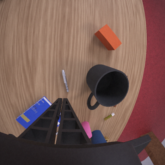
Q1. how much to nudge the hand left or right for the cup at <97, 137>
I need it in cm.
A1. right 11.2

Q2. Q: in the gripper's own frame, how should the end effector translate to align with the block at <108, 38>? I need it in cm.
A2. right 10.0, up 9.7

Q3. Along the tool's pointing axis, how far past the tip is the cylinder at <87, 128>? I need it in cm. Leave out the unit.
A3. 11.3

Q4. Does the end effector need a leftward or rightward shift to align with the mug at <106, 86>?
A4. right

